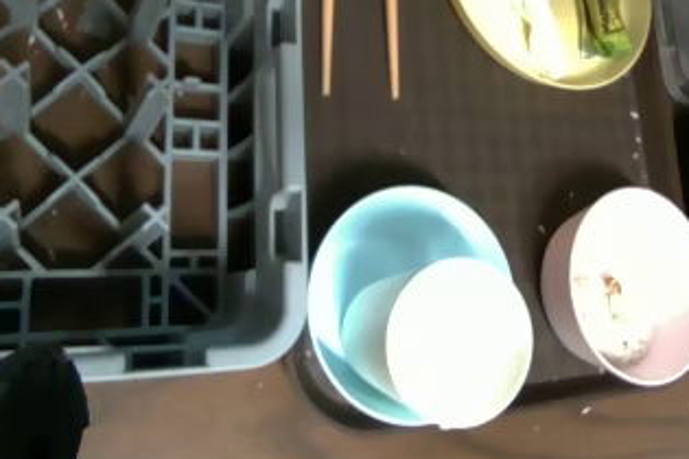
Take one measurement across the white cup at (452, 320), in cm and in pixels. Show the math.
Actual span ≈ 7.5 cm
Edge pixels: (398, 401), (489, 265)
Apparent span = √((489 - 398)² + (401 - 265)²) = 164 px
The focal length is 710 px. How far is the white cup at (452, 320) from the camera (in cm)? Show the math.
Depth = focal length × actual span / apparent span = 710 × 7.5 / 164 = 32.5 cm
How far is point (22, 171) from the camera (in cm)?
33.0
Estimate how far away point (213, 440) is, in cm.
35.0
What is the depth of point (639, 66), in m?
0.55
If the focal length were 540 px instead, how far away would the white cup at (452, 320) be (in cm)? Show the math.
Depth = focal length × actual span / apparent span = 540 × 7.5 / 164 = 24.7 cm
